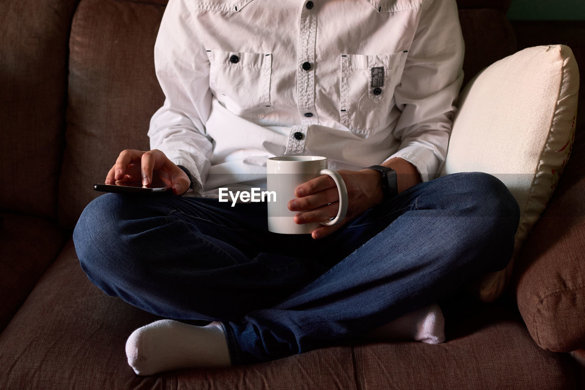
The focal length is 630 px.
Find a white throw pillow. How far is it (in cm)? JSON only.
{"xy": [518, 133], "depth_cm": 84.9}
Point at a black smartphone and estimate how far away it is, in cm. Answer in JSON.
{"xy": [130, 188], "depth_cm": 83.7}
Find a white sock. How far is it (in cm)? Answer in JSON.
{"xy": [176, 346], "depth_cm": 78.0}
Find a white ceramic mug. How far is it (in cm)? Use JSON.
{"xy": [286, 187], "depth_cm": 80.7}
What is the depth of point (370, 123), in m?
1.027
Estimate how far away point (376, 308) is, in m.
0.795
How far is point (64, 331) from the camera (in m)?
0.826
